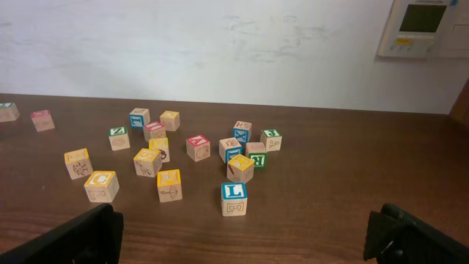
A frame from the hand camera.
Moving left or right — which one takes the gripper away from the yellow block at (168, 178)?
right
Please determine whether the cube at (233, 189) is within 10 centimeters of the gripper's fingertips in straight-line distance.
no
